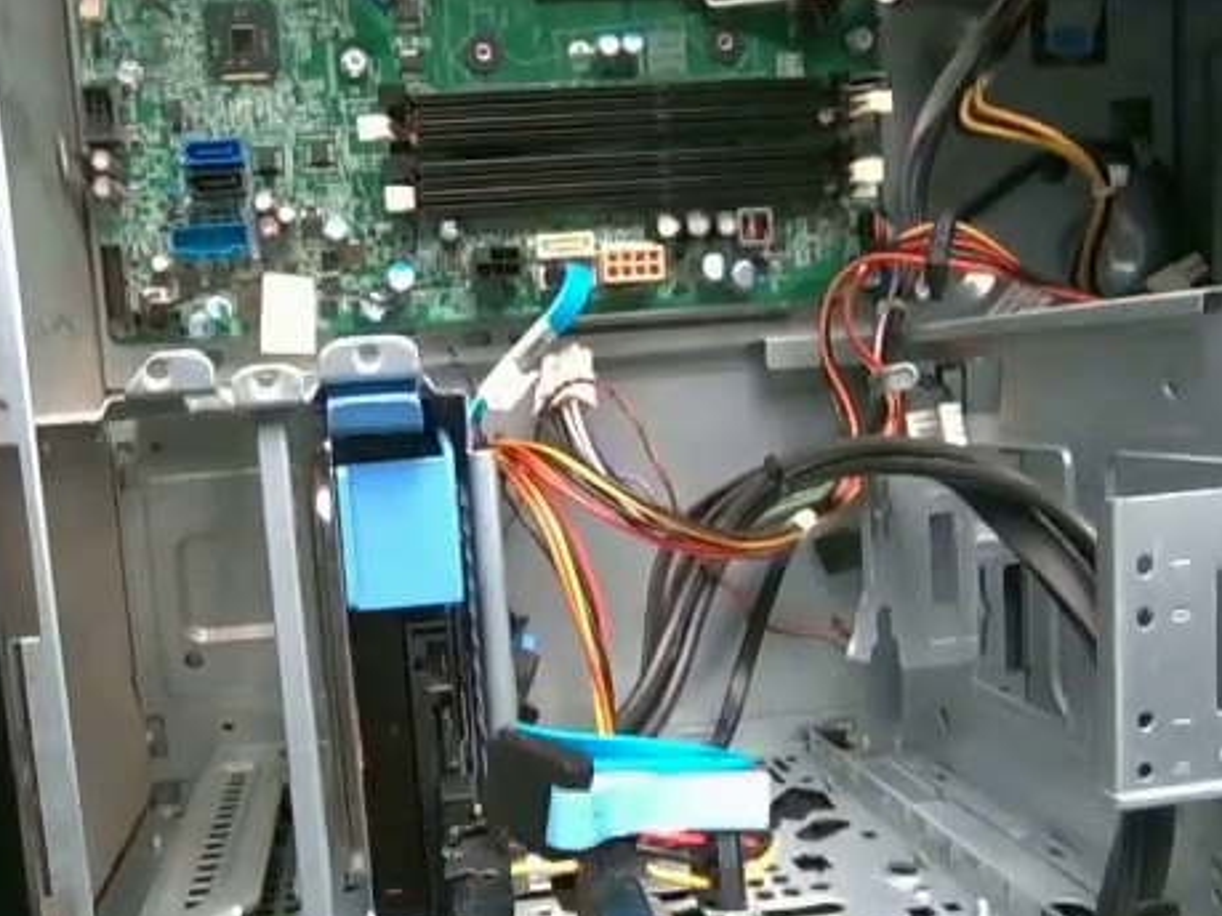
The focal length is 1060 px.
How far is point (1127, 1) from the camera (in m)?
0.34
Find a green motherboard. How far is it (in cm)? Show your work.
Location: (291, 6)
Opposite edges: (83, 93), (837, 93)
Size in the image = 837 - 83 = 754 px
Actual size ≈ 22.5 cm
Distance = focal length × actual size / size in the image = 1060 × 22.5 / 754 = 31.6 cm
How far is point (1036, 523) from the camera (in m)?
0.25
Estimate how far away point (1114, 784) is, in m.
0.20
